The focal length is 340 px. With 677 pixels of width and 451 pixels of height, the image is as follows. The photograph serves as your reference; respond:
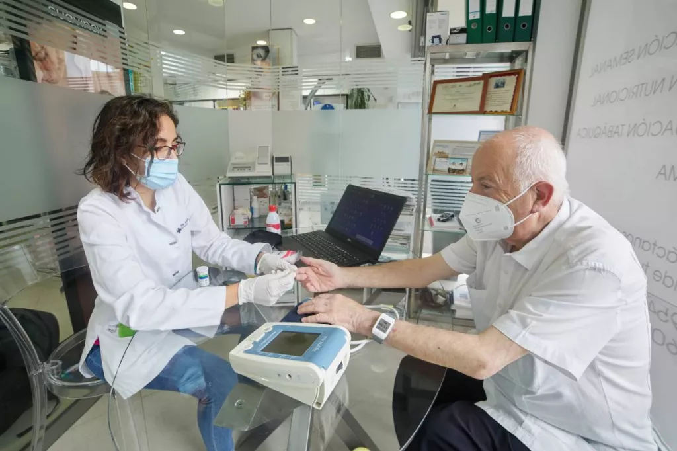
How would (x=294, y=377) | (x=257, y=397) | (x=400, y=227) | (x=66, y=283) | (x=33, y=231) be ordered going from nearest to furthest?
(x=294, y=377), (x=257, y=397), (x=33, y=231), (x=66, y=283), (x=400, y=227)

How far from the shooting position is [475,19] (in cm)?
195

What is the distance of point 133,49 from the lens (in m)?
1.83

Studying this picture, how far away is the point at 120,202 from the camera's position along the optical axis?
3.95ft

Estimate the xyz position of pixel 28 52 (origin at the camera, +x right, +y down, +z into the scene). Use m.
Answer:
(-1.18, -0.66, 1.29)

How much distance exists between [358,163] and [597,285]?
79.7 inches

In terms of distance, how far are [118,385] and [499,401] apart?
3.81 ft

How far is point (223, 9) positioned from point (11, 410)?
2782mm

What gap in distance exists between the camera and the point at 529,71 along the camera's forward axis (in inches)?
78.1

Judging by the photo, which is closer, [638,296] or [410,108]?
[638,296]

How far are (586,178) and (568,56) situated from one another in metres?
0.83

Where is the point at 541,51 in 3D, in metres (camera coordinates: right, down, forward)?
(1.16, -0.99, 1.96)

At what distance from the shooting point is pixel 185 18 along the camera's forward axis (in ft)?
7.78

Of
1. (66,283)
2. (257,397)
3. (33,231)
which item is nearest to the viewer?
(257,397)

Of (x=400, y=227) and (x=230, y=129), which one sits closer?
(x=400, y=227)

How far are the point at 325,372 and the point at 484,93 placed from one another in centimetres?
196

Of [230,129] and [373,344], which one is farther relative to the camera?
[230,129]

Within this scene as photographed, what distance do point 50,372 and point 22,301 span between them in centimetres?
34

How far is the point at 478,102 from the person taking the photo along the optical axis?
2.08 metres

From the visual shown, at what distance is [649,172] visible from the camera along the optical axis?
117 centimetres

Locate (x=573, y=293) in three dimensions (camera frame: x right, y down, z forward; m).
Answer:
(0.56, 0.16, 0.82)

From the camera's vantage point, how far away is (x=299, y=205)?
269 centimetres

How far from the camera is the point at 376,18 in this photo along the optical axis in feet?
9.85
